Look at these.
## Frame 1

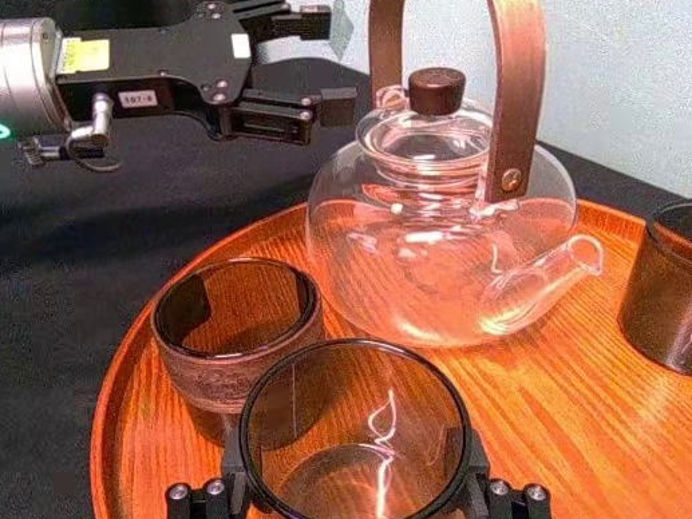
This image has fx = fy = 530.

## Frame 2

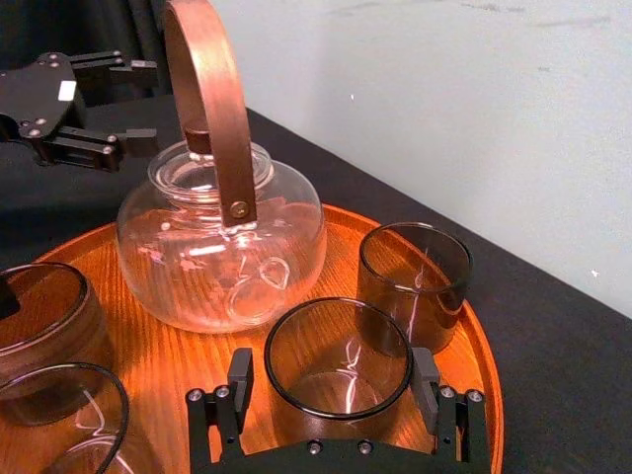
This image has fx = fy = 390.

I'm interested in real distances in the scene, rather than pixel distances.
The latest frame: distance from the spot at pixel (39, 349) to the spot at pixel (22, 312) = 68 millimetres.
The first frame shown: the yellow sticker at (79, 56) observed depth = 270 millimetres.
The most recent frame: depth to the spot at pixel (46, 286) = 232 millimetres.
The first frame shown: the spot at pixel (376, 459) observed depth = 196 millimetres.
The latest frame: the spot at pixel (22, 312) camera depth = 232 millimetres.
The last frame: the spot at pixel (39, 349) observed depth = 183 millimetres.
